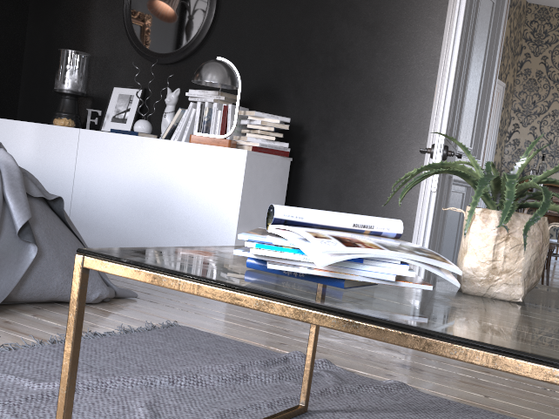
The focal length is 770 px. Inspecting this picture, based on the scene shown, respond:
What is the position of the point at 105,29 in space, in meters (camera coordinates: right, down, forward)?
(-1.43, -1.48, 6.45)

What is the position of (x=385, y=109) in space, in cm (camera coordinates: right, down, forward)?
(70, -67, 514)

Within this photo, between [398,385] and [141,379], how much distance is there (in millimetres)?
1009

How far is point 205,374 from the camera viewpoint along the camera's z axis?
2.71 metres

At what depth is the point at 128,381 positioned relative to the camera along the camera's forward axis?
2.54 m

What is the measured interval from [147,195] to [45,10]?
8.16 feet

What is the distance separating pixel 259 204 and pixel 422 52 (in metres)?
1.45

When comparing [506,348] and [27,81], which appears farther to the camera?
[27,81]

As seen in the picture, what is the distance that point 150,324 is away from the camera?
3.55 metres

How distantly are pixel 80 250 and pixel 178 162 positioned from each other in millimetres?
3657

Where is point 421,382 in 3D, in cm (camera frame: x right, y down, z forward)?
(59, 71, 314)

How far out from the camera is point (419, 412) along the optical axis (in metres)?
2.69

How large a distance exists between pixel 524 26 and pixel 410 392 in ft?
33.7

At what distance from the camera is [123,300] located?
4047 millimetres

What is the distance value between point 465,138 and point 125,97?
273 cm

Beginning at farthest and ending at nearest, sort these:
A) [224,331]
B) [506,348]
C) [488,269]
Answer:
[224,331], [488,269], [506,348]

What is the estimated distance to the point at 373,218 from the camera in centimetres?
171

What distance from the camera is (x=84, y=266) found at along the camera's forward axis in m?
1.56

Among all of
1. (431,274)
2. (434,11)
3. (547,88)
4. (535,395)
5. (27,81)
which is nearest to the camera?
(431,274)

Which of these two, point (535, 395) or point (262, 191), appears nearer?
point (535, 395)

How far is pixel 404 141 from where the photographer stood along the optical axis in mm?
5063

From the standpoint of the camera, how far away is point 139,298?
13.6ft

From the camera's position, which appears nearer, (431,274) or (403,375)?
(431,274)
